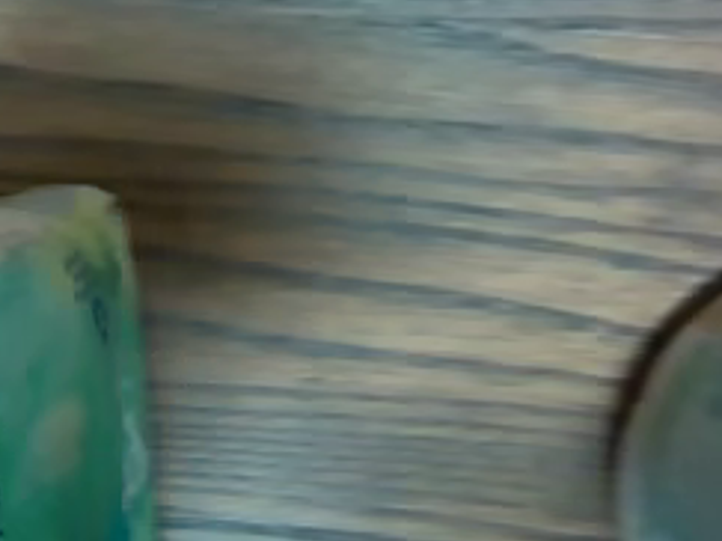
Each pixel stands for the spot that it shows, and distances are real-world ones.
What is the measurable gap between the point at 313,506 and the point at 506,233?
0.159ft

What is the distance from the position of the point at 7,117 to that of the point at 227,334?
4.3 cm

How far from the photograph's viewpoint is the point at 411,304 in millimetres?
140

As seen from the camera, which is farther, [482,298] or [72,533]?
[482,298]

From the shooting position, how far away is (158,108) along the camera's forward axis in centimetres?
12.9

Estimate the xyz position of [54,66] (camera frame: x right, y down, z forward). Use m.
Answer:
(-0.041, -0.027, 0.125)

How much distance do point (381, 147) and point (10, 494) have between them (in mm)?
72

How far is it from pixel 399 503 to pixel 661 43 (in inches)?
2.90

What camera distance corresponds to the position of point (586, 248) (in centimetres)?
14.2

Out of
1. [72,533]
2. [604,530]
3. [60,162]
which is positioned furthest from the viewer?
[604,530]

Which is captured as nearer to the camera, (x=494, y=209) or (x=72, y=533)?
(x=72, y=533)

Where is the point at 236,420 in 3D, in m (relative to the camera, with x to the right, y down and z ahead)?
(-0.018, 0.022, 0.139)

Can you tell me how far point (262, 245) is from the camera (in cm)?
13.5

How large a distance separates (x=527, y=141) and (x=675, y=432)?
0.04 metres

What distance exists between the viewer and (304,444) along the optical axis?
141mm

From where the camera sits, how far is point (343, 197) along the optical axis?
135mm

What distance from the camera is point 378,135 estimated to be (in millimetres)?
134

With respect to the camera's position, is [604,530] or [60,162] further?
[604,530]

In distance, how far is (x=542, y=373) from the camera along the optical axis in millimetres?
145

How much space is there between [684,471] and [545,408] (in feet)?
0.08

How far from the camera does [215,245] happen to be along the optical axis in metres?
0.13

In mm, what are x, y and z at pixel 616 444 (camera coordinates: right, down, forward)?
(37, 26, 149)

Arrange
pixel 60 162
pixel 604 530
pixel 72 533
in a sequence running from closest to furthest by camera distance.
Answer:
pixel 72 533 → pixel 60 162 → pixel 604 530
